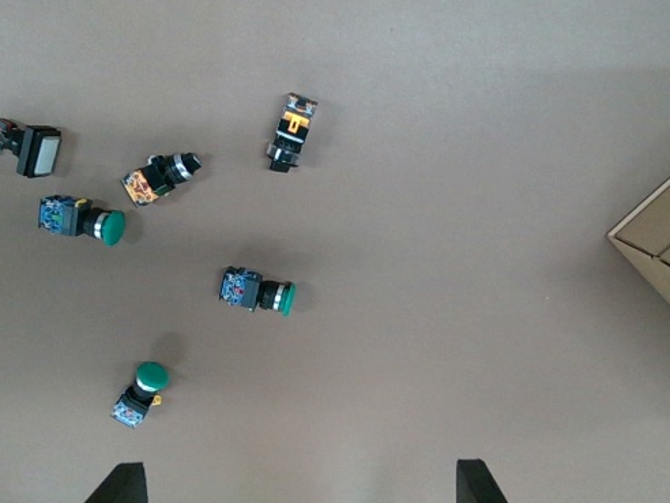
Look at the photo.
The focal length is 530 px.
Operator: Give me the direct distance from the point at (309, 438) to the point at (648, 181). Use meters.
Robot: ~0.489 meters.
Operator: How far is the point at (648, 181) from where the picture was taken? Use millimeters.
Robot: ~560 millimeters.
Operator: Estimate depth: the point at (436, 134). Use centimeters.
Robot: ~54.6 centimeters.
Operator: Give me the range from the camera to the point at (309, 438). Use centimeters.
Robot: ~65.6 centimeters.
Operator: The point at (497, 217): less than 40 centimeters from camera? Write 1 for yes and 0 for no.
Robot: 0
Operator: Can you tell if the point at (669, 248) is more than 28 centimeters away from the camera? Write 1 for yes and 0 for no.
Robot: 1
